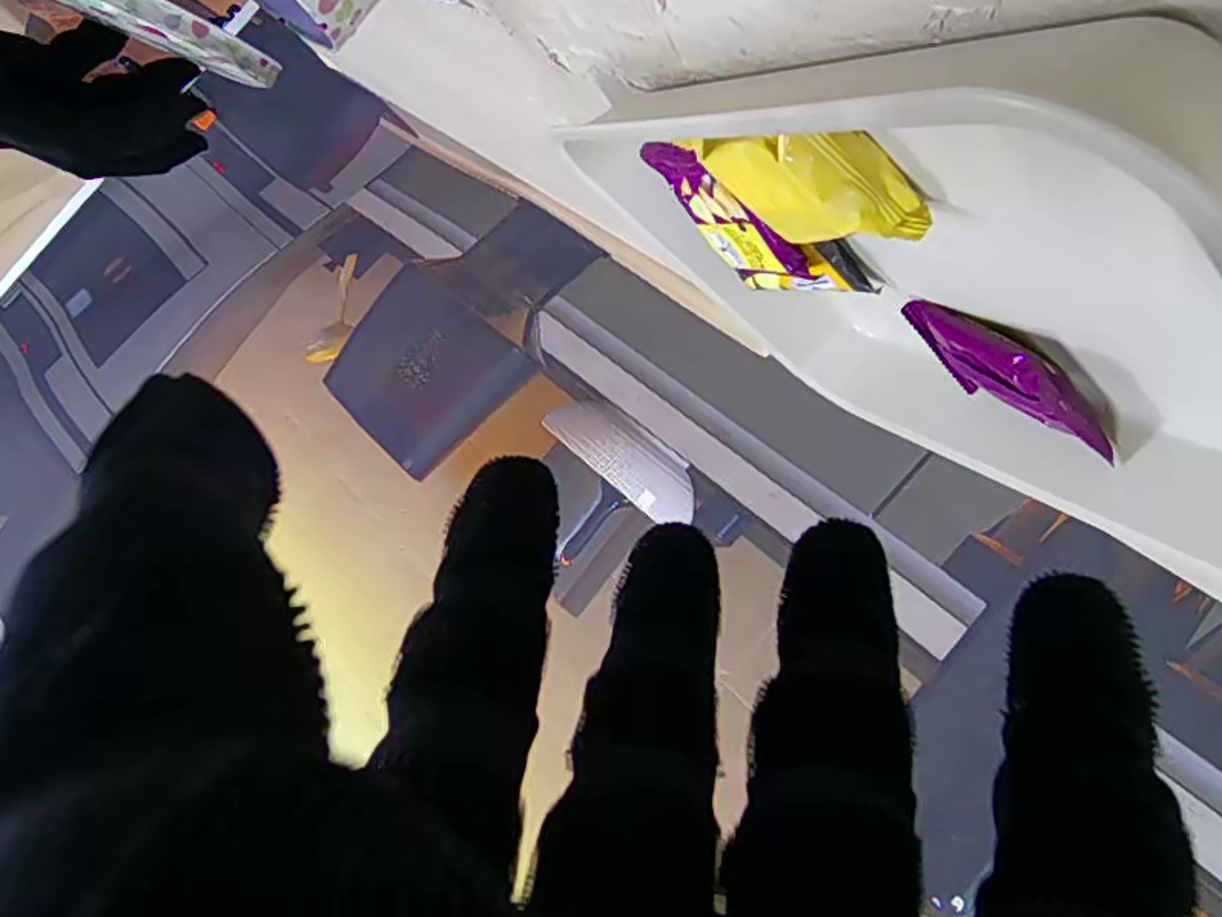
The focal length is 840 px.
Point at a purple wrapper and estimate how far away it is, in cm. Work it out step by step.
Position in the image: (1009, 380)
Opposite edges: (908, 323), (1096, 414)
Size in pixels = sqrt((1096 - 908)**2 + (414 - 323)**2) = 209 px
Real size ~ 7.7 cm
Depth = focal length * real size / size in pixels = 840 * 7.7 / 209 = 30.9 cm
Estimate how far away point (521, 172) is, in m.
0.769
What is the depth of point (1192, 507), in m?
0.287
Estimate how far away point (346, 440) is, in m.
0.729
